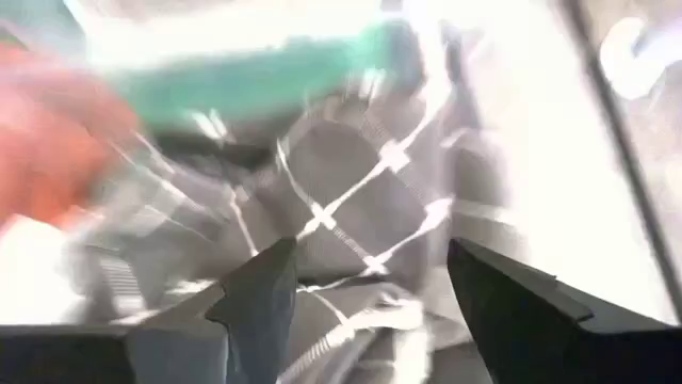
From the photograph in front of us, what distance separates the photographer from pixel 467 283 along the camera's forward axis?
3.69 inches

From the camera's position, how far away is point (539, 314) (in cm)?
6.5

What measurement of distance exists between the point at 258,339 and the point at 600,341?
0.06m

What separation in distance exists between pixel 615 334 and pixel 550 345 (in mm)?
14

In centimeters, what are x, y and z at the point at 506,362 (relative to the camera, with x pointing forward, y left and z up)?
(7.7, -3.6, -3.8)

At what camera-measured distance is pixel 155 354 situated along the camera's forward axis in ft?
0.12

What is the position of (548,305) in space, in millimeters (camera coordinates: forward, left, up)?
(64, -38, -21)

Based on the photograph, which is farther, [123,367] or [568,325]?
[568,325]

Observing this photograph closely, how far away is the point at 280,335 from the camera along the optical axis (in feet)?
0.28

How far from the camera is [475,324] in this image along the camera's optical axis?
90 mm

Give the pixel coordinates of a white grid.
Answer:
(362, 181)

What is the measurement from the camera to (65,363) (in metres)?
0.04

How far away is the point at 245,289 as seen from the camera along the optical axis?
6.9cm

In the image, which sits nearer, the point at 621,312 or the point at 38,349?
the point at 38,349

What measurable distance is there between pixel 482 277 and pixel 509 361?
0.02 meters

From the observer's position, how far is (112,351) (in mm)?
34

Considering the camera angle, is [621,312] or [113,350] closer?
[113,350]
